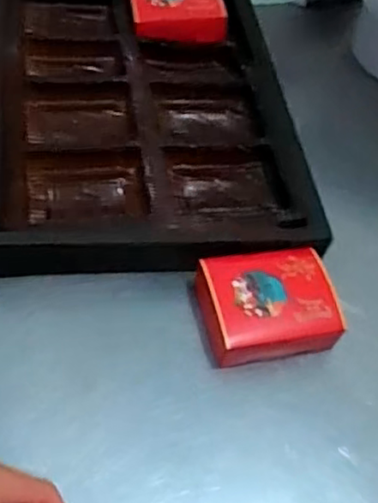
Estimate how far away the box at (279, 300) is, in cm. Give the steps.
Edges: (200, 318), (337, 294)
Real span ~ 12.6 cm
Apparent span = sqrt((337 - 200)**2 + (318 - 294)**2) = 139 px
Focal length ~ 650 px
Distance = focal length * real span / apparent span = 650 * 12.6 / 139 = 58.9 cm
